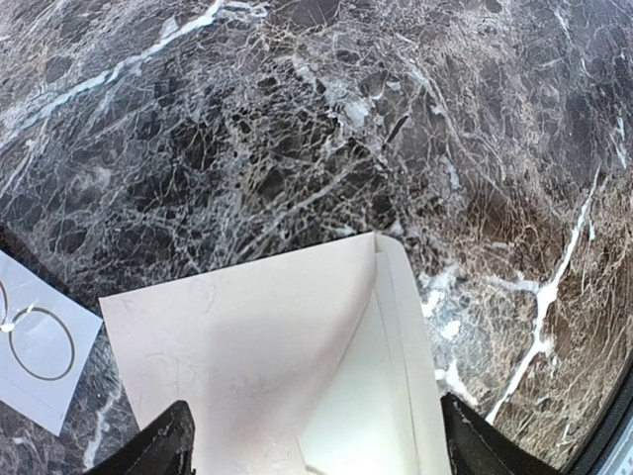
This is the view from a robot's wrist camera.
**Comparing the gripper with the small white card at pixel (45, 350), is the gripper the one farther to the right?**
yep

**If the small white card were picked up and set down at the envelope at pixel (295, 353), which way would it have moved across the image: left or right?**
right

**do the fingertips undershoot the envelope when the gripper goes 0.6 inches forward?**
yep

